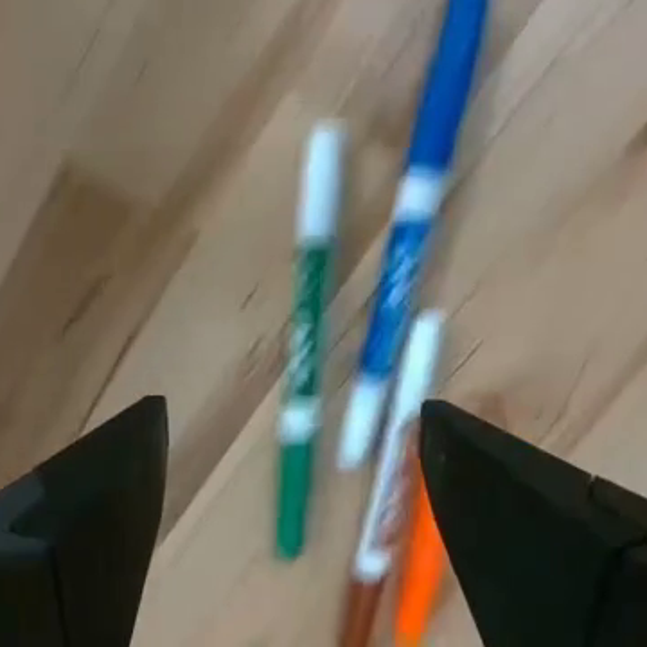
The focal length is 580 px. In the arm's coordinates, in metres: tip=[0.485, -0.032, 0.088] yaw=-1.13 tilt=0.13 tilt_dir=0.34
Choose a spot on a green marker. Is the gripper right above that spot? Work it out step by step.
Green marker: at (301, 342)
Where the gripper would land: (285, 346)
Gap right in the image ≈ 0.004 m
Gap up in the image ≈ 0.001 m
Image right, in the arm's axes = (cos(yaw), sin(yaw)) = (cos(-1.13), sin(-1.13)) = (0.427, -0.904)
Image up, in the arm's axes = (-sin(yaw), cos(yaw)) = (0.904, 0.427)
Move = gap right × image right + gap up × image up = 0.004 × (0.427, -0.904) + 0.001 × (0.904, 0.427) = (0.003, -0.003) m
Goal = tip + move = (0.485, -0.032) + (0.003, -0.003) = (0.488, -0.035) m
Length of the move = √(0.003² + (-0.003)²) = 0.004 m
Lined up (within 0.02 m)? 0.004 < 0.02, so yes
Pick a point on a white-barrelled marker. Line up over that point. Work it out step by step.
White-barrelled marker: at (392, 457)
Where the gripper would land: (285, 346)
Gap right in the image ≈ 0.034 m
Gap up in the image ≈ -0.036 m
Image right, in the arm's axes = (cos(yaw), sin(yaw)) = (cos(-1.13), sin(-1.13)) = (0.427, -0.904)
Image up, in the arm's axes = (-sin(yaw), cos(yaw)) = (0.904, 0.427)
Move = gap right × image right + gap up × image up = 0.034 × (0.427, -0.904) + (-0.036) × (0.904, 0.427) = (-0.018, -0.046) m
Goal = tip + move = (0.485, -0.032) + (-0.018, -0.046) = (0.467, -0.078) m
Length of the move = √((-0.018)² + (-0.046)²) = 0.049 m
Lined up before moving (within 0.02 m)? 0.049 ≥ 0.02, so no
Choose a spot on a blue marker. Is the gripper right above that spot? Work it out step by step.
Blue marker: at (419, 180)
Where the gripper would land: (285, 346)
Gap right in the image ≈ 0.034 m
Gap up in the image ≈ 0.047 m
Image right, in the arm's axes = (cos(yaw), sin(yaw)) = (cos(-1.13), sin(-1.13)) = (0.427, -0.904)
Image up, in the arm's axes = (-sin(yaw), cos(yaw)) = (0.904, 0.427)
Move = gap right × image right + gap up × image up = 0.034 × (0.427, -0.904) + 0.047 × (0.904, 0.427) = (0.057, -0.011) m
Goal = tip + move = (0.485, -0.032) + (0.057, -0.011) = (0.542, -0.043) m
Length of the move = √(0.057² + (-0.011)²) = 0.058 m
Lined up (within 0.02 m)? 0.058 ≥ 0.02, so no
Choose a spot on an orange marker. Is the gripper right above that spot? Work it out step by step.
Orange marker: at (414, 579)
Where the gripper would land: (285, 346)
Gap right in the image ≈ 0.045 m
Gap up in the image ≈ -0.083 m
Image right, in the arm's axes = (cos(yaw), sin(yaw)) = (cos(-1.13), sin(-1.13)) = (0.427, -0.904)
Image up, in the arm's axes = (-sin(yaw), cos(yaw)) = (0.904, 0.427)
Move = gap right × image right + gap up × image up = 0.045 × (0.427, -0.904) + (-0.083) × (0.904, 0.427) = (-0.056, -0.076) m
Goal = tip + move = (0.485, -0.032) + (-0.056, -0.076) = (0.429, -0.108) m
Length of the move = √((-0.056)² + (-0.076)²) = 0.094 m
Lined up (within 0.02 m)? 0.094 ≥ 0.02, so no
